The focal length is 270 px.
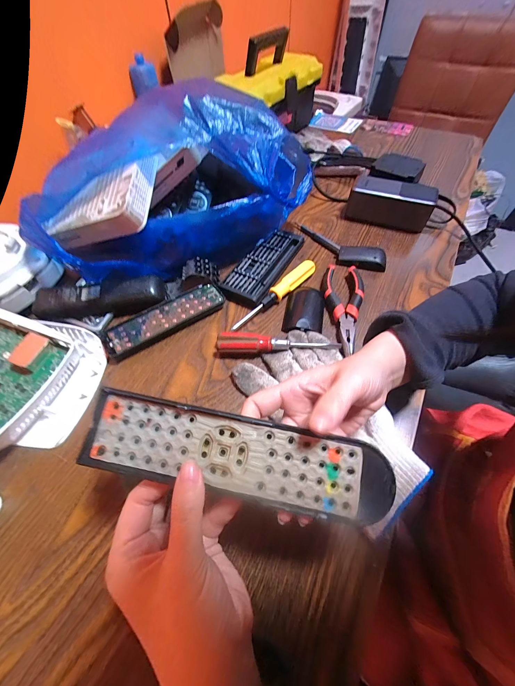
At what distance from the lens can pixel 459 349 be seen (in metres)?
0.261

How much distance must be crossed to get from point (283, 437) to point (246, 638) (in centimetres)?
10.5

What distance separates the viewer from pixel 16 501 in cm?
23.8

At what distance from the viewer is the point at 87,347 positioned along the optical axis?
0.315 m

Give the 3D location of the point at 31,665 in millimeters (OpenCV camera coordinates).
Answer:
(-155, 221, 182)

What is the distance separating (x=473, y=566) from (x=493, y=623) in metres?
0.042

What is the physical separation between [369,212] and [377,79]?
1095mm

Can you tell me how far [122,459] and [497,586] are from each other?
0.295 meters

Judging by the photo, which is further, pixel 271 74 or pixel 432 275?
pixel 271 74

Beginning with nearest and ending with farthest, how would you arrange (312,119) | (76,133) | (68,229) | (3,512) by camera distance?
(3,512) → (68,229) → (76,133) → (312,119)

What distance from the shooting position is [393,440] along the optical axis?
0.805ft

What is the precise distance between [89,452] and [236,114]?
16.43 inches

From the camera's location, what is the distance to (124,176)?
31.6cm

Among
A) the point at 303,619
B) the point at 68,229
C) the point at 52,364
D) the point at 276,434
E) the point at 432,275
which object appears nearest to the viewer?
the point at 276,434

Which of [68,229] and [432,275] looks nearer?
[68,229]

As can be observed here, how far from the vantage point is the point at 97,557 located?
21.6cm

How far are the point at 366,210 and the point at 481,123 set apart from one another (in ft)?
2.676

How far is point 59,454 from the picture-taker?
258 mm

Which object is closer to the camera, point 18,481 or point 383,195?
point 18,481

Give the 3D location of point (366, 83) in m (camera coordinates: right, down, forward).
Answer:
(0.441, -1.051, 1.078)

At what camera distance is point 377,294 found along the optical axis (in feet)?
1.203

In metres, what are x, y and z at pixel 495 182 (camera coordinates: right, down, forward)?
(1.031, -0.695, 1.154)

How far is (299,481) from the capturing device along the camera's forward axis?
0.165 m
